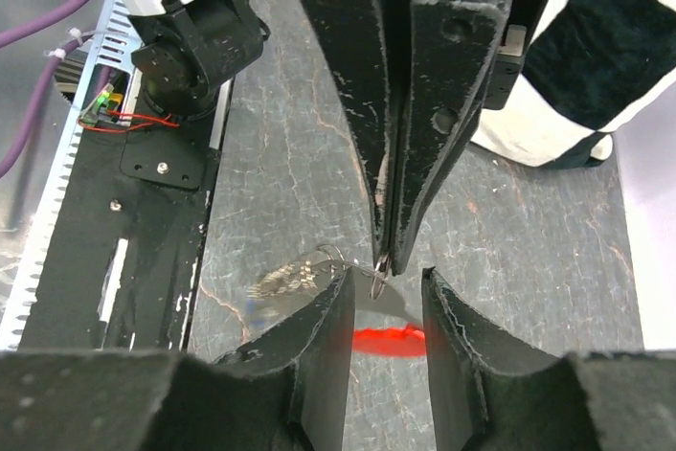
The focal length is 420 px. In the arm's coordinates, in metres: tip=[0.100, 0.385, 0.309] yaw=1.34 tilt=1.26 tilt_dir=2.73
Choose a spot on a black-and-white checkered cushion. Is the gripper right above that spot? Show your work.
Black-and-white checkered cushion: at (616, 48)
Going straight down, the gripper lands at: (239, 336)
Offset right in the image ≈ 0.312 m
Offset up in the image ≈ 0.297 m
Image right, in the arm's axes = (cos(yaw), sin(yaw)) = (cos(1.34), sin(1.34)) = (0.229, 0.973)
Image up, in the arm's axes = (-sin(yaw), cos(yaw)) = (-0.973, 0.229)
Move = offset right × image right + offset up × image up = 0.312 × (0.229, 0.973) + 0.297 × (-0.973, 0.229) = (-0.218, 0.372) m
Target = tip + move = (0.100, 0.385) + (-0.218, 0.372) = (-0.118, 0.757) m
Distance to move = √((-0.218)² + 0.372²) = 0.431 m
Lined up (within 0.02 m)? 0.431 ≥ 0.02, so no
